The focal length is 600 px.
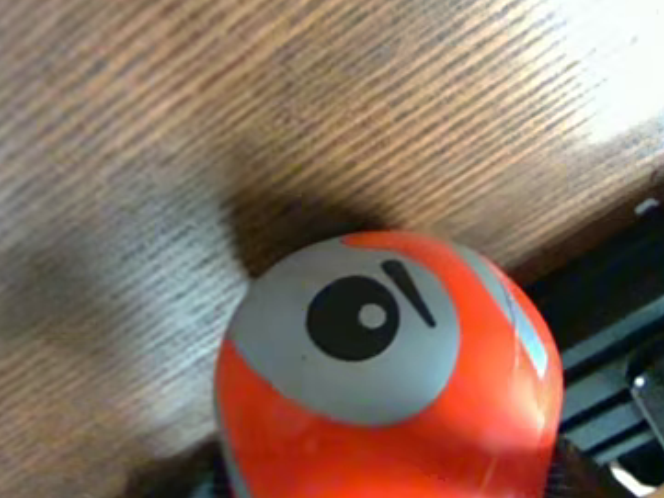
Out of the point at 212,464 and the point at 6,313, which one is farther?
the point at 6,313

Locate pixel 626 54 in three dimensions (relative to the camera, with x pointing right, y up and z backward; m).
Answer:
(0.049, 0.033, -0.096)

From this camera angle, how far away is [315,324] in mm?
85

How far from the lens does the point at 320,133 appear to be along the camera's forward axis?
98mm

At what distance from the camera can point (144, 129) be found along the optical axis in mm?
93

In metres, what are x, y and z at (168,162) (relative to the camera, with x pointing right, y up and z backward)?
(-0.025, 0.014, -0.097)

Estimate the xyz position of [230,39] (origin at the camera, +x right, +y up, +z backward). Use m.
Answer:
(-0.014, 0.029, -0.086)

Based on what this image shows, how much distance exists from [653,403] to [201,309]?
9.9 centimetres

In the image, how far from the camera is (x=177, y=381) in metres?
0.131

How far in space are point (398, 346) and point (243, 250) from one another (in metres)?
0.041

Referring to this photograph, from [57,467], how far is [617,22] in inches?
5.87

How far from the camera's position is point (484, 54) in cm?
9.3

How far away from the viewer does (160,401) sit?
0.135 metres

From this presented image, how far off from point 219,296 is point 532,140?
0.214 feet

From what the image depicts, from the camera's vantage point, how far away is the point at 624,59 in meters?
0.097

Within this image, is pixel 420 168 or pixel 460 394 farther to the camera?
pixel 420 168

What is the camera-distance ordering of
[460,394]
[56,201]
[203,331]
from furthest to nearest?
1. [203,331]
2. [56,201]
3. [460,394]

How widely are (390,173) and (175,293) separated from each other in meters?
0.046

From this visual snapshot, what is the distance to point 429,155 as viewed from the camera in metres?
0.104

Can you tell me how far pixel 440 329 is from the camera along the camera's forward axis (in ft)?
0.270

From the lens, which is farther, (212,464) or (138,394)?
(138,394)

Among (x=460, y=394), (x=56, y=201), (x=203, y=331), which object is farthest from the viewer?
(x=203, y=331)
